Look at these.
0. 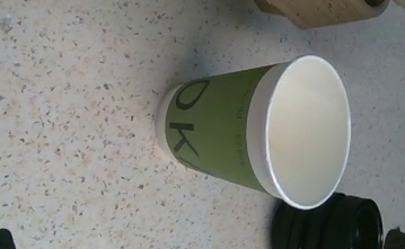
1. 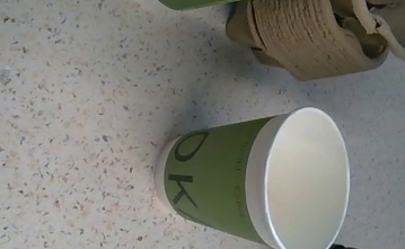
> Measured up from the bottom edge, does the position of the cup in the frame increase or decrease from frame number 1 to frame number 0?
increase
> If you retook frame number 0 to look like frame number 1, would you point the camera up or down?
up
